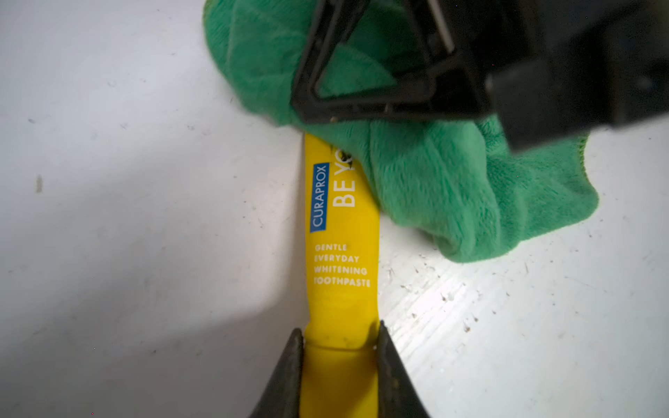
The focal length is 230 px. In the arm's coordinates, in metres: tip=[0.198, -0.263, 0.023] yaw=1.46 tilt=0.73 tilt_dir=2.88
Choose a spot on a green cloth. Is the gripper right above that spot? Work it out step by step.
Green cloth: pixel (452, 188)
Going straight down, the gripper lands at: (333, 338)
Error right in the picture ≈ 0.041 m
Error up in the picture ≈ 0.053 m
Picture right, in the arm's axes = (cos(yaw), sin(yaw)) = (cos(1.46), sin(1.46)) = (0.111, 0.994)
Picture up, in the arm's axes = (-sin(yaw), cos(yaw)) = (-0.994, 0.111)
Move = error right × picture right + error up × picture up = 0.041 × (0.111, 0.994) + 0.053 × (-0.994, 0.111) = (-0.048, 0.047) m
New position = tip + move = (0.198, -0.263) + (-0.048, 0.047) = (0.150, -0.216) m
Distance to move = √((-0.048)² + 0.047²) = 0.067 m
Lined up (within 0.02 m)? 0.067 ≥ 0.02, so no
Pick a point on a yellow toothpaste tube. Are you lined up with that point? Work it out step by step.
Yellow toothpaste tube: pixel (344, 232)
Going straight down, the gripper lands at: (333, 338)
Error right in the picture ≈ 0.004 m
Error up in the picture ≈ 0.040 m
Picture right, in the arm's axes = (cos(yaw), sin(yaw)) = (cos(1.46), sin(1.46)) = (0.111, 0.994)
Picture up, in the arm's axes = (-sin(yaw), cos(yaw)) = (-0.994, 0.111)
Move = error right × picture right + error up × picture up = 0.004 × (0.111, 0.994) + 0.040 × (-0.994, 0.111) = (-0.039, 0.008) m
New position = tip + move = (0.198, -0.263) + (-0.039, 0.008) = (0.159, -0.255) m
Distance to move = √((-0.039)² + 0.008²) = 0.040 m
Lined up (within 0.02 m)? 0.040 ≥ 0.02, so no
